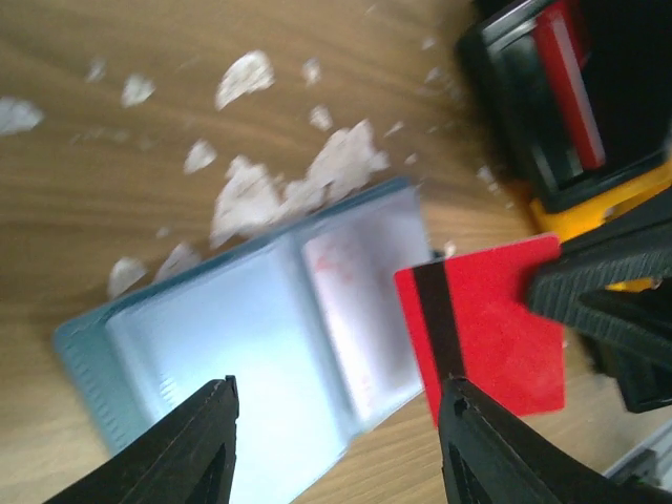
Looking at this photo, is the surface at 180,416 farther from the camera than the surface at 589,450? Answer in JSON. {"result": false}
Distance, the surface at 513,446 to the surface at 589,450 (cm)? Answer in JSON. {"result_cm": 40.9}
Find the depth of the surface at 129,208. Use cm. Answer in JSON. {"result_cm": 12.9}
Could you estimate how far the surface at 42,145 is from the camera (cm)? Answer in JSON. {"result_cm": 11.5}
From the camera, how far is the surface at 116,112 (cm)? Answer in JSON. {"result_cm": 12.6}
how far apart the surface at 129,208 and the surface at 186,131
Use cm. Answer in JSON. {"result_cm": 3.2}
Range to the surface at 186,131 (cm)? Answer in JSON. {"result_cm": 13.9}
